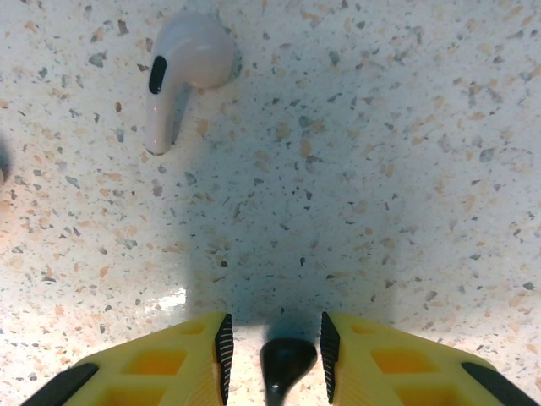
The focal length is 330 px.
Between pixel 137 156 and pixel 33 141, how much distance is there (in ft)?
0.09

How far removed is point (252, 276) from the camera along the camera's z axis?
94 millimetres

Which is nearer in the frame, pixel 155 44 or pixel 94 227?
pixel 155 44

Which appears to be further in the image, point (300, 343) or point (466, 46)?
point (300, 343)

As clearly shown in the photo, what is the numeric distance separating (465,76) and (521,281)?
5.7 centimetres

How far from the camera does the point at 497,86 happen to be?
0.250 ft

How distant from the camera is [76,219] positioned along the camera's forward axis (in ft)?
0.30

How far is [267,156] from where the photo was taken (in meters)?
0.08

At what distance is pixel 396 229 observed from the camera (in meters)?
0.09

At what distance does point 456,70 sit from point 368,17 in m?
0.02

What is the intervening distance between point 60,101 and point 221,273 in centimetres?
6.2

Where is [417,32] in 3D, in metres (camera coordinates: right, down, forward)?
(0.033, -0.039, 0.074)

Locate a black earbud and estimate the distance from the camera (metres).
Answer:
[283,365], 0.090 metres

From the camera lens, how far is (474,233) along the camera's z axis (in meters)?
0.09

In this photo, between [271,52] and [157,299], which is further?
[157,299]

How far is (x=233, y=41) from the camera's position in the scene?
0.08 m

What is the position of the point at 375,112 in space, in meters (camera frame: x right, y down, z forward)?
(0.025, -0.023, 0.080)

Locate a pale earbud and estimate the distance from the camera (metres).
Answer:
[181, 64], 0.068 metres

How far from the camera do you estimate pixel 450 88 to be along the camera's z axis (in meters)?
0.08
